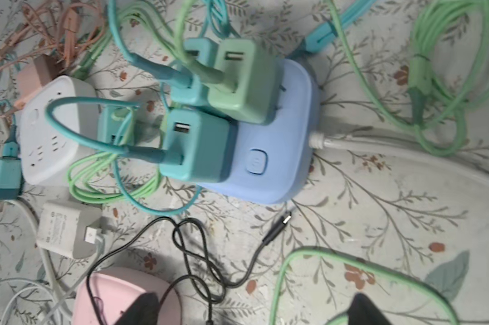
Cutting the print down the middle and keeping only the left piece, would you still have most of the pink socket at <122, 292>?
Answer: Yes.
Seen by the camera, which item is not farther left, the pink socket at <122, 292> or the green plug?
Answer: The green plug.
